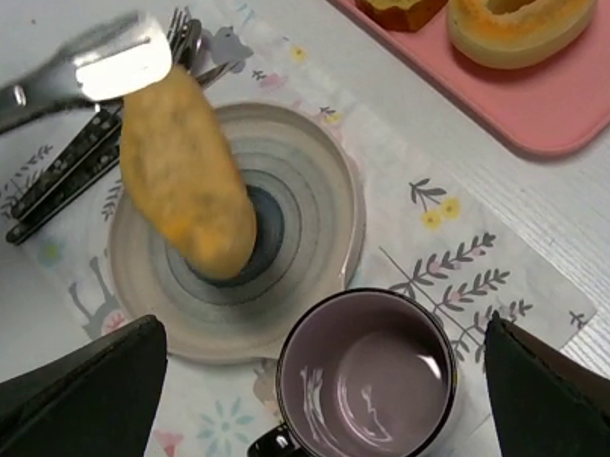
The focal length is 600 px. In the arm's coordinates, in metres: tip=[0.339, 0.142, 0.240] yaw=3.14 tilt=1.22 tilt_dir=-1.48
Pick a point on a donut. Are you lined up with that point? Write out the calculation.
Donut: pixel (522, 0)
Where the gripper would land if it went straight down: (431, 407)
Gap right in the picture ≈ 0.073 m
Gap up in the picture ≈ 0.259 m
Picture right, in the arm's axes = (cos(yaw), sin(yaw)) = (cos(3.14), sin(3.14)) = (-1.000, 0.002)
Picture up, in the arm's axes = (-sin(yaw), cos(yaw)) = (-0.002, -1.000)
Move = gap right · picture right + gap up · picture up = 0.073 · (-1.000, 0.002) + 0.259 · (-0.002, -1.000) = (-0.074, -0.259) m
New position = tip + move = (0.339, 0.142) + (-0.074, -0.259) = (0.265, -0.117) m
Distance to move = √((-0.074)² + (-0.259)²) = 0.269 m
Lined up (within 0.02 m)? 0.269 ≥ 0.02, so no
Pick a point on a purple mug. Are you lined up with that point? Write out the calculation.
Purple mug: pixel (368, 366)
Where the gripper would land if it went straight down: (431, 407)
Gap right in the picture ≈ -0.038 m
Gap up in the picture ≈ 0.025 m
Picture right, in the arm's axes = (cos(yaw), sin(yaw)) = (cos(3.14), sin(3.14)) = (-1.000, 0.002)
Picture up, in the arm's axes = (-sin(yaw), cos(yaw)) = (-0.002, -1.000)
Move = gap right · picture right + gap up · picture up = -0.038 · (-1.000, 0.002) + 0.025 · (-0.002, -1.000) = (0.038, -0.025) m
New position = tip + move = (0.339, 0.142) + (0.038, -0.025) = (0.377, 0.117) m
Distance to move = √(0.038² + (-0.025)²) = 0.045 m
Lined up (within 0.02 m)? 0.045 ≥ 0.02, so no
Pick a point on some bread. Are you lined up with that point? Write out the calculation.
Bread: pixel (401, 8)
Where the gripper would land if it went straight down: (431, 407)
Gap right in the picture ≈ -0.007 m
Gap up in the picture ≈ 0.266 m
Picture right, in the arm's axes = (cos(yaw), sin(yaw)) = (cos(3.14), sin(3.14)) = (-1.000, 0.002)
Picture up, in the arm's axes = (-sin(yaw), cos(yaw)) = (-0.002, -1.000)
Move = gap right · picture right + gap up · picture up = -0.007 · (-1.000, 0.002) + 0.266 · (-0.002, -1.000) = (0.006, -0.266) m
New position = tip + move = (0.339, 0.142) + (0.006, -0.266) = (0.345, -0.124) m
Distance to move = √(0.006² + (-0.266)²) = 0.266 m
Lined up (within 0.02 m)? 0.266 ≥ 0.02, so no
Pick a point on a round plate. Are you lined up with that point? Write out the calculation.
Round plate: pixel (297, 173)
Where the gripper would land if it went straight down: (431, 407)
Gap right in the picture ≈ -0.087 m
Gap up in the picture ≈ 0.160 m
Picture right, in the arm's axes = (cos(yaw), sin(yaw)) = (cos(3.14), sin(3.14)) = (-1.000, 0.002)
Picture up, in the arm's axes = (-sin(yaw), cos(yaw)) = (-0.002, -1.000)
Move = gap right · picture right + gap up · picture up = -0.087 · (-1.000, 0.002) + 0.160 · (-0.002, -1.000) = (0.087, -0.160) m
New position = tip + move = (0.339, 0.142) + (0.087, -0.160) = (0.426, -0.018) m
Distance to move = √(0.087² + (-0.160)²) = 0.182 m
Lined up (within 0.02 m)? 0.182 ≥ 0.02, so no
